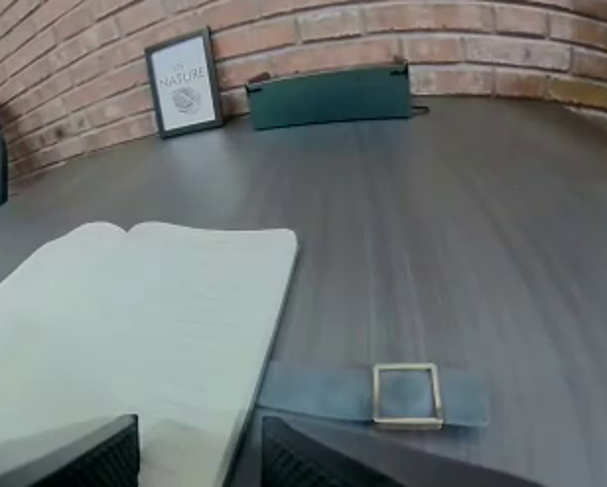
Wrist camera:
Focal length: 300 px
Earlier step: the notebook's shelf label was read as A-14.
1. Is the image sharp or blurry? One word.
Blurry
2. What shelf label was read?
The shelf label was A-14.
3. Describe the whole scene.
An open notebook with pale pages lies on a dark grey table, with a blue strap and metal buckle beside it. At the back, a framed print and a long green case stand near a brick wall. Black gripper fingers show at the bottom edge.
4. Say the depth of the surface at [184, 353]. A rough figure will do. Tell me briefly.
I'd estimate 13 centimeters.
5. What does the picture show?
A gripper is over a dark tabletop with an open notebook, a blue strap with a buckle, a green case and a framed print.
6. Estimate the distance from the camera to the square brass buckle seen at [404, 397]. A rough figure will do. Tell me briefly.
Roughly 11 centimeters from the viewpoint.
